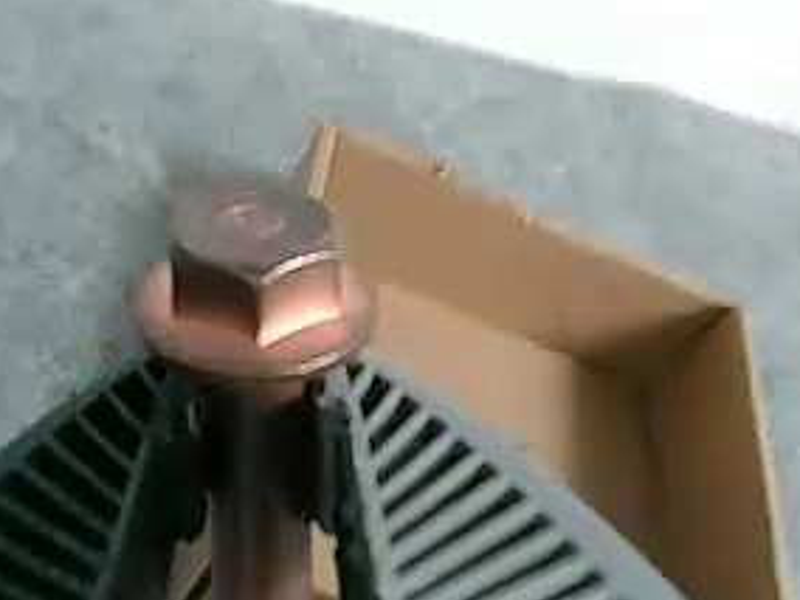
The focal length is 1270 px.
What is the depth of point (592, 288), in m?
0.417
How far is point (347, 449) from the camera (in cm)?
11.0
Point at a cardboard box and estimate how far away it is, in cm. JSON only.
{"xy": [573, 347], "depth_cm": 43.5}
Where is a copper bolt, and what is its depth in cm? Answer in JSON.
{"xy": [254, 305], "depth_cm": 11.4}
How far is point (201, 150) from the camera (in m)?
0.439
